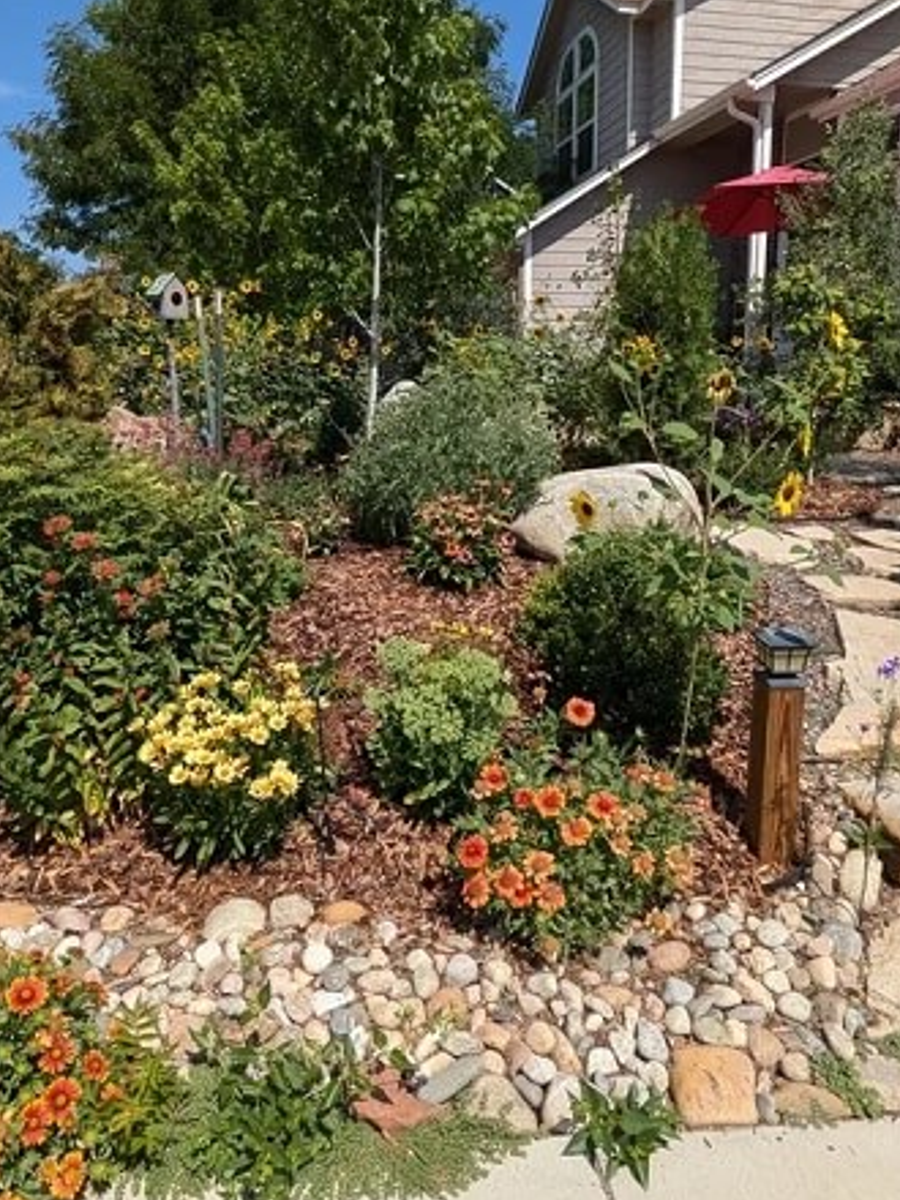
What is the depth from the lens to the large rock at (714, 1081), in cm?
202.9
